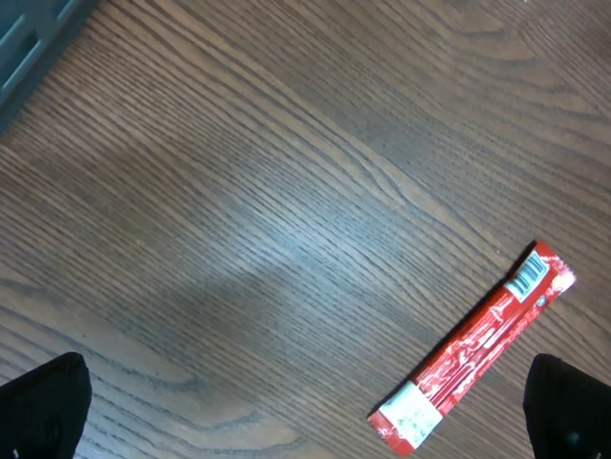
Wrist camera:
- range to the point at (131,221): 213mm.
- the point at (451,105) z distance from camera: 259mm.
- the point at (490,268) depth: 262mm.
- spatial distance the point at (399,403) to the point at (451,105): 183mm.
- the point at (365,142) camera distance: 245mm.
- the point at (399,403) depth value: 238mm.
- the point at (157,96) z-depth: 218mm.
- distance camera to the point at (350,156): 242mm.
